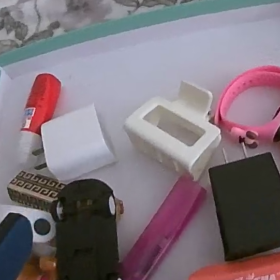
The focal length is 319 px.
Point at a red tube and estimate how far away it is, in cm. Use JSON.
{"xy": [43, 102], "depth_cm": 22.9}
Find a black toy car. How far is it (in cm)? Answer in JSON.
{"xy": [86, 242], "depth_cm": 15.1}
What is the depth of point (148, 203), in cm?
19.6
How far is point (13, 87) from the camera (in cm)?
26.8
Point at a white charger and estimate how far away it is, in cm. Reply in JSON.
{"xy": [78, 148], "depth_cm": 19.4}
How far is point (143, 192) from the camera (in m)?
0.20
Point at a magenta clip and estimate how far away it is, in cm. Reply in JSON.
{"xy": [166, 233], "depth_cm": 17.5}
